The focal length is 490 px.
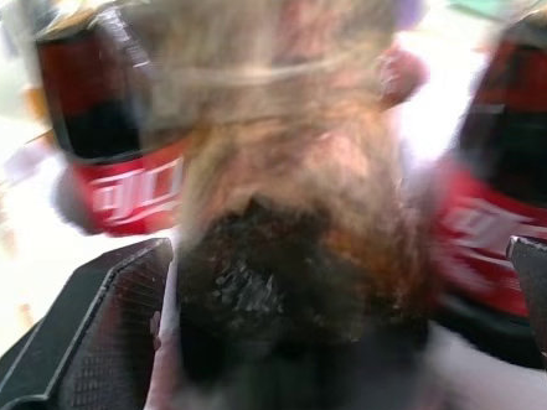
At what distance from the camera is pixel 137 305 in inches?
3.08

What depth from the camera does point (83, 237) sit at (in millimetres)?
145

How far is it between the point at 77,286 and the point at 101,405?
17 millimetres

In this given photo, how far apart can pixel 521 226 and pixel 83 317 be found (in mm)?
89

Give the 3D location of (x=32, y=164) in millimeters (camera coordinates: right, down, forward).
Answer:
(-87, -15, 175)

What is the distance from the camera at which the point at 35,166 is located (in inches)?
6.84

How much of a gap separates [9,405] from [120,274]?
0.081ft

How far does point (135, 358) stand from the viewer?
0.075 m

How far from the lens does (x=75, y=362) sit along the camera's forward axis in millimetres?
58

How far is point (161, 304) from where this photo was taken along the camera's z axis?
3.44 inches

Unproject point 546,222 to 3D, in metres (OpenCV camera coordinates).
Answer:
(0.057, 0.004, 0.102)

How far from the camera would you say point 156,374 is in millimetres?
90

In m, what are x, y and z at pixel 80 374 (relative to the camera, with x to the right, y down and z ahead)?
(-0.024, 0.021, 0.059)

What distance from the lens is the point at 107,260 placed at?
0.254ft

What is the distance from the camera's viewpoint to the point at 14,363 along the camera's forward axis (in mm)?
59
